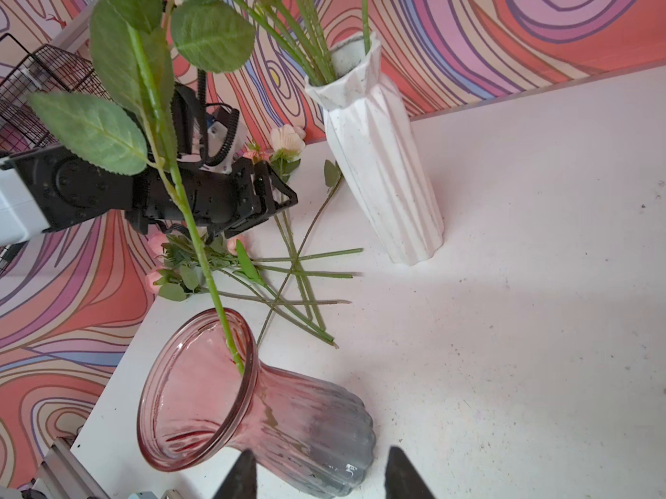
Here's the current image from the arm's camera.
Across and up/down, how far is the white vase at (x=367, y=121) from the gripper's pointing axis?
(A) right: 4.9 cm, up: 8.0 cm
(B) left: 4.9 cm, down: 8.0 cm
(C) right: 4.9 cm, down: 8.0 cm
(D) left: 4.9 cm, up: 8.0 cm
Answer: (A)
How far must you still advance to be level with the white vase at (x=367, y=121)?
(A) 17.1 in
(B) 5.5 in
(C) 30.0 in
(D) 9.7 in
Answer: (D)
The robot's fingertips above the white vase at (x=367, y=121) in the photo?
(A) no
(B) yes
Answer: (A)
